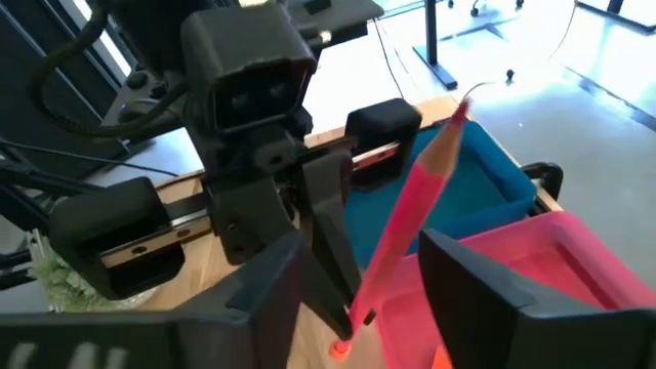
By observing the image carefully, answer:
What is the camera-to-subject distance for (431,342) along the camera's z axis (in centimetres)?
38.3

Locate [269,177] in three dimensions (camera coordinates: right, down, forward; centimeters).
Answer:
(-3.1, -0.4, 16.0)

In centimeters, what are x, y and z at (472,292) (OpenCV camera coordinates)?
(3.1, 2.4, 7.3)

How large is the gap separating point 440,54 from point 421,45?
0.180m

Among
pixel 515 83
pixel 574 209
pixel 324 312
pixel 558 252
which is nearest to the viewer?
pixel 324 312

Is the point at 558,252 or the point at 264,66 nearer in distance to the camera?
the point at 264,66

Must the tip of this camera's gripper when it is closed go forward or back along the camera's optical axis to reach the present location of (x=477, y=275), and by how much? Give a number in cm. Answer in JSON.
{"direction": "back", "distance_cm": 3.7}

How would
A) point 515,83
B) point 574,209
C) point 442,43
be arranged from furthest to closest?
point 442,43 > point 515,83 > point 574,209

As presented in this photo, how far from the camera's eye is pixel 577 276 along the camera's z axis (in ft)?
1.305

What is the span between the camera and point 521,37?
8.919 feet

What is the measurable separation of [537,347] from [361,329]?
39.0cm

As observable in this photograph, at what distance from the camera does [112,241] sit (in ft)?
0.476

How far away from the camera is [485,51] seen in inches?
105.75

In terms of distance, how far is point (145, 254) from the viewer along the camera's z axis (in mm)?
158

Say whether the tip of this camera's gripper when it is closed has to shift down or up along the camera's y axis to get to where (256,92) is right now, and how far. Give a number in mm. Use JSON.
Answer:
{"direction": "up", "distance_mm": 60}

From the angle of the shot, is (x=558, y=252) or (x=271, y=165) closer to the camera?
(x=271, y=165)

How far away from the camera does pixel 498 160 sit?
0.503 m

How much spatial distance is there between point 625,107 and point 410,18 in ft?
7.102

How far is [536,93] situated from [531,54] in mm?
566

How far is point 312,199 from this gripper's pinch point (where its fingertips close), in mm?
58

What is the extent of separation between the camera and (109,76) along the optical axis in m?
2.021

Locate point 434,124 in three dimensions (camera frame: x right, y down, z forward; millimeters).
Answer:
(190, -116, 631)

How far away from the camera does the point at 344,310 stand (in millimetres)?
160

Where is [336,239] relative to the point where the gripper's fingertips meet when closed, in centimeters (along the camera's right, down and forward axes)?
(-0.9, 0.8, 5.3)

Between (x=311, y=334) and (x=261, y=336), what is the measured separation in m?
0.395

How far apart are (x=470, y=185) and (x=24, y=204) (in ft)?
2.312
